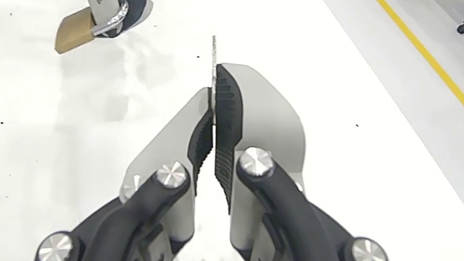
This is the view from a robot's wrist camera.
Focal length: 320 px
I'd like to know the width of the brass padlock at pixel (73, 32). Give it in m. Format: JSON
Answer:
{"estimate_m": 0.037}
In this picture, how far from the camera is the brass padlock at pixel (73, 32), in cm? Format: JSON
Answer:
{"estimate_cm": 26.3}
